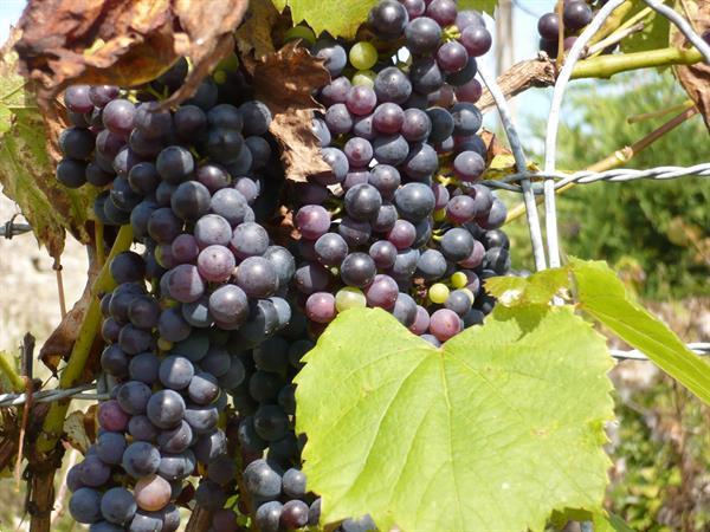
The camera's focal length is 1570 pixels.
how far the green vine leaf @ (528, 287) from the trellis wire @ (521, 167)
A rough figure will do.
0.09 meters
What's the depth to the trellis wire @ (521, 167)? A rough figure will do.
0.69 meters
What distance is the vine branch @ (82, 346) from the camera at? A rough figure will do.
0.70 meters
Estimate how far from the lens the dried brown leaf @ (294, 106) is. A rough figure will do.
0.62 meters
